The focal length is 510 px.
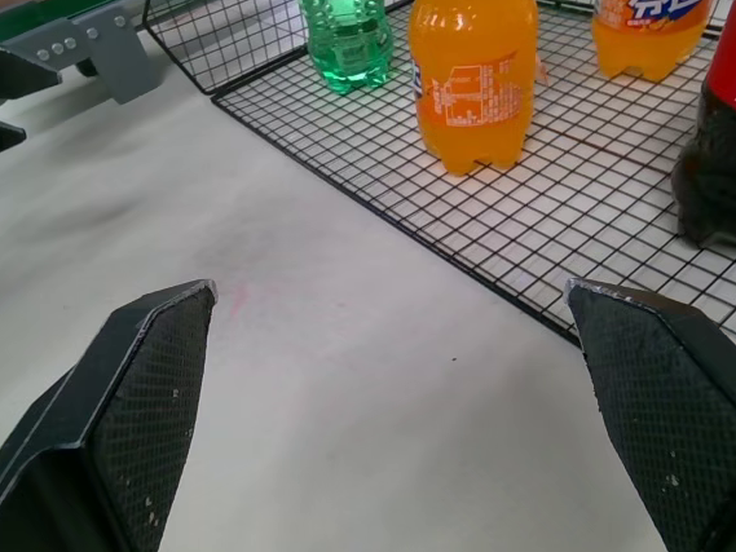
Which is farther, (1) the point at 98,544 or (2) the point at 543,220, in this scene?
(2) the point at 543,220

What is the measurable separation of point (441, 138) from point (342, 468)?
6.80 inches

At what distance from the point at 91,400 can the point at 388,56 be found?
347mm

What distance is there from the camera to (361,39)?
0.339m

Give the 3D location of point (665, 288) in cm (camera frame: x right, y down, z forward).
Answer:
(11.5, 0.5, 20.0)

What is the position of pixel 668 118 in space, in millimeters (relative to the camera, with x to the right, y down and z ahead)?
(159, -84, 274)

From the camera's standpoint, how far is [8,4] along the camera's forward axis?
1.332ft

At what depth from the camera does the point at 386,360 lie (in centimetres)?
19.8

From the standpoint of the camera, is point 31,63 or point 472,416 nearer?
point 472,416

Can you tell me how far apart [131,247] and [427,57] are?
7.30 inches

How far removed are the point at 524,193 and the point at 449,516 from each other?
16.0 centimetres

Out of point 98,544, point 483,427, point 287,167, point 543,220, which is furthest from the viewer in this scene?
point 287,167

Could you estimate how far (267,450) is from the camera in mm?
178

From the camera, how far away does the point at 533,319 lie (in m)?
0.198

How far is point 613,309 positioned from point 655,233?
0.158m

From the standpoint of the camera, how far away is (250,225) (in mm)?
272

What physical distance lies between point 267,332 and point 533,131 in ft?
0.623

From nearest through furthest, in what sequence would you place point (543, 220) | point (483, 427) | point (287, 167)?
point (483, 427), point (543, 220), point (287, 167)

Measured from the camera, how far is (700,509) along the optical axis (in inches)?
2.64

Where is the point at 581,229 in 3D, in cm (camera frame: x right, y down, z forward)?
(9.4, -2.1, 22.9)

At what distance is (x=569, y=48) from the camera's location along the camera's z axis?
1.145ft

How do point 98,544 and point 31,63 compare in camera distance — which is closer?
point 98,544

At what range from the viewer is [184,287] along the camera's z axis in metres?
0.091
